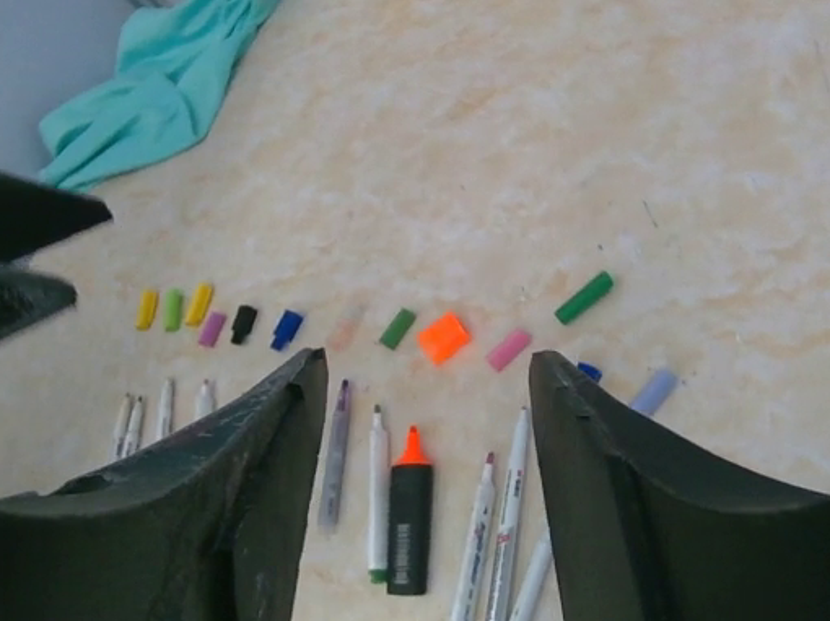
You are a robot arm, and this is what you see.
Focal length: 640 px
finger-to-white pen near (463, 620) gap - 26 cm.
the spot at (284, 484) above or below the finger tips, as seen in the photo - Below.
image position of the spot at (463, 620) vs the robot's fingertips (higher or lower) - Lower.
